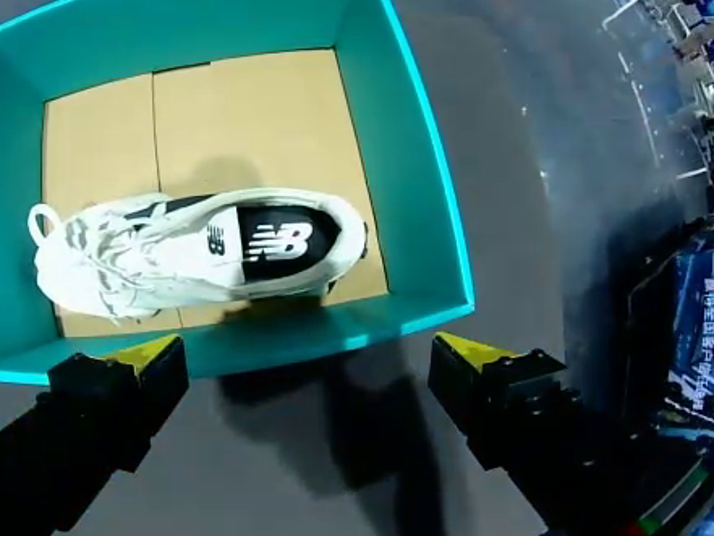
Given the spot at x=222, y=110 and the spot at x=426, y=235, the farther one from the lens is the spot at x=222, y=110.
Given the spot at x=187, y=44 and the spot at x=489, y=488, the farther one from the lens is the spot at x=489, y=488.
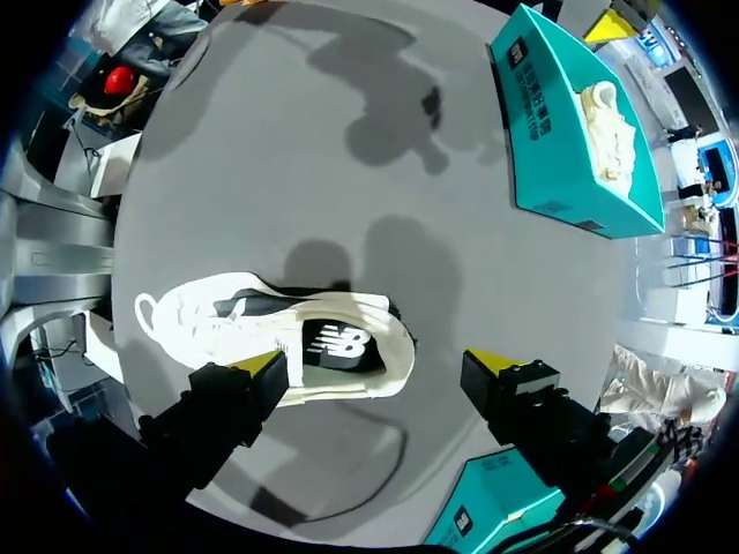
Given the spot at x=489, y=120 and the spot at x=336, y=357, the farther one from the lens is the spot at x=489, y=120.
